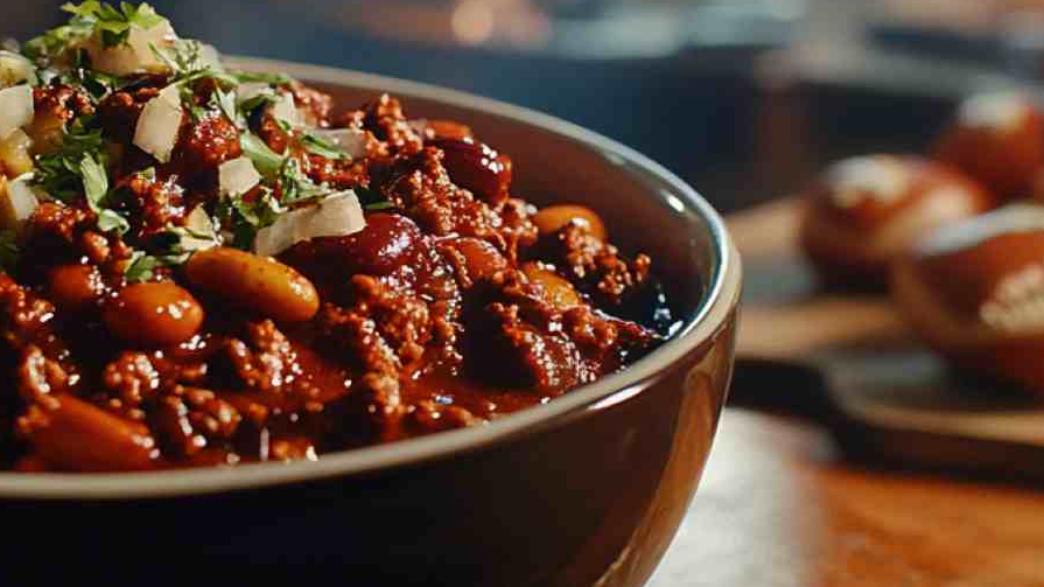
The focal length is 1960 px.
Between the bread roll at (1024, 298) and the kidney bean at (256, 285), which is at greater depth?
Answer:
the bread roll
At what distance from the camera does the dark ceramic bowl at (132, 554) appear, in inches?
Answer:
roughly 9.7 inches
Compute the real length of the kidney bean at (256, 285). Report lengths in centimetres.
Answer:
roughly 2.2 centimetres
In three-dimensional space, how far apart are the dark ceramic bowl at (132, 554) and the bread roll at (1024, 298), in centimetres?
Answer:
roughly 33.5 centimetres
